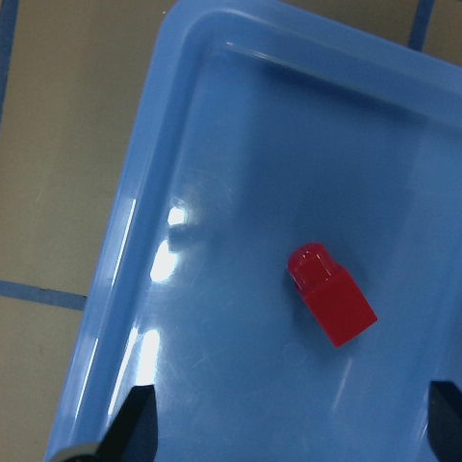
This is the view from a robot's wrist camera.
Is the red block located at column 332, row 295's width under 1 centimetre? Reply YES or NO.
NO
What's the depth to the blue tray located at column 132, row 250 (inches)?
9.7 inches
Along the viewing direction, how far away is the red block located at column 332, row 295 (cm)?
24.8 centimetres
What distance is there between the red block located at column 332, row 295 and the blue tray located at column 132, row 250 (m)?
0.114 metres
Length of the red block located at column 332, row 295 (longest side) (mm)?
59 millimetres
